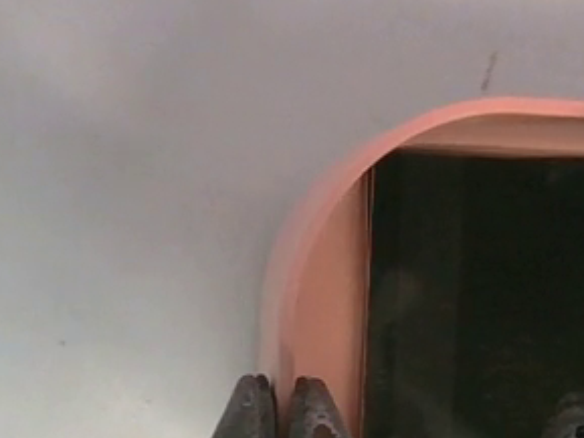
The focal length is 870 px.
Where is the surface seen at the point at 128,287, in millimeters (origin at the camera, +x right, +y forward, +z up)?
(-31, 165, -13)

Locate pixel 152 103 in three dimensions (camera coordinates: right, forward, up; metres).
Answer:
(-0.026, 0.166, 0.021)

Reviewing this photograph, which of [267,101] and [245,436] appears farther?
[267,101]

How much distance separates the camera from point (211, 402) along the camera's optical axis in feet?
0.573

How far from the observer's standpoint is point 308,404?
0.420ft

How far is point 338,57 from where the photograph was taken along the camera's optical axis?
18.6 centimetres

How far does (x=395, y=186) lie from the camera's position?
0.173m

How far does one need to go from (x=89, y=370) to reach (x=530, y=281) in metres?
0.092

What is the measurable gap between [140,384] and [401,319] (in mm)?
53

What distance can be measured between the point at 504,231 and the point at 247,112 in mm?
58

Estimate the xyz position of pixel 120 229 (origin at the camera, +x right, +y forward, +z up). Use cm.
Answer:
(-3.2, 16.4, -0.2)

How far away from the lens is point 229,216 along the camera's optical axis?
0.574 ft

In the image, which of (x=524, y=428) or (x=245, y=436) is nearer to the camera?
(x=245, y=436)

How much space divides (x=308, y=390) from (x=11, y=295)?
0.057 meters

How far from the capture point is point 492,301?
0.589 feet

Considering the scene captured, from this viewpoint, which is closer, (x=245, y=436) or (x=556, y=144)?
(x=245, y=436)

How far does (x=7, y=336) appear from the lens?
154 mm

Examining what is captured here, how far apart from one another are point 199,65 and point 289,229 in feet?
0.118

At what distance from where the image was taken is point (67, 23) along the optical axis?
158 millimetres

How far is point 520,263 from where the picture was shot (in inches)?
7.12

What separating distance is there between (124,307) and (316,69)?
0.207 ft
